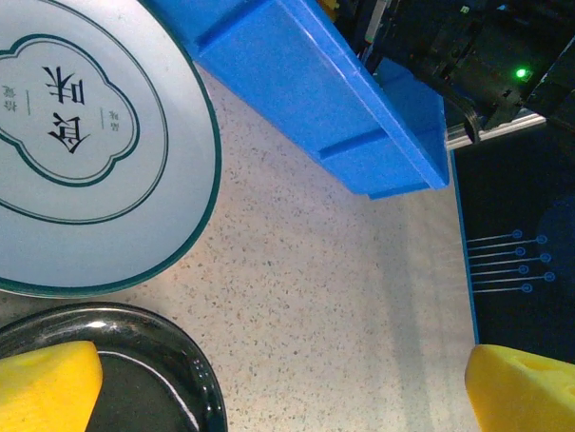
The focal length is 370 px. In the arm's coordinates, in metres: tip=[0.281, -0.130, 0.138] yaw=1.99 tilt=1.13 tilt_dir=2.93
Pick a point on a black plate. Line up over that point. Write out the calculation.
Black plate: pixel (159, 406)
Going straight down, the gripper lands at: (69, 358)
Gap right in the image ≈ 0.047 m
Gap up in the image ≈ -0.023 m
Image right, in the arm's axes = (cos(yaw), sin(yaw)) = (cos(1.99), sin(1.99)) = (-0.407, 0.913)
Image up, in the arm's axes = (-sin(yaw), cos(yaw)) = (-0.913, -0.407)
Move = gap right * image right + gap up * image up = 0.047 * (-0.407, 0.913) + (-0.023) * (-0.913, -0.407) = (0.002, 0.052) m
New position = tip + move = (0.281, -0.130) + (0.002, 0.052) = (0.283, -0.078) m
Length of the move = sqrt(0.002^2 + 0.052^2) = 0.052 m
Already lined up (within 0.02 m)? 0.052 >= 0.02, so no
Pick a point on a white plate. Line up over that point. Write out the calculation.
White plate: pixel (98, 159)
Going straight down, the gripper lands at: (69, 358)
Gap right in the image ≈ -0.005 m (as if seen from straight overhead; perspective puts the point's pixel right of the landing spot)
Gap up in the image ≈ 0.101 m
Image right, in the arm's axes = (cos(yaw), sin(yaw)) = (cos(1.99), sin(1.99)) = (-0.407, 0.913)
Image up, in the arm's axes = (-sin(yaw), cos(yaw)) = (-0.913, -0.407)
Move = gap right * image right + gap up * image up = -0.005 * (-0.407, 0.913) + 0.101 * (-0.913, -0.407) = (-0.090, -0.046) m
New position = tip + move = (0.281, -0.130) + (-0.090, -0.046) = (0.191, -0.176) m
Length of the move = sqrt((-0.090)^2 + (-0.046)^2) = 0.101 m
Already lined up (within 0.02 m)? 0.101 >= 0.02, so no
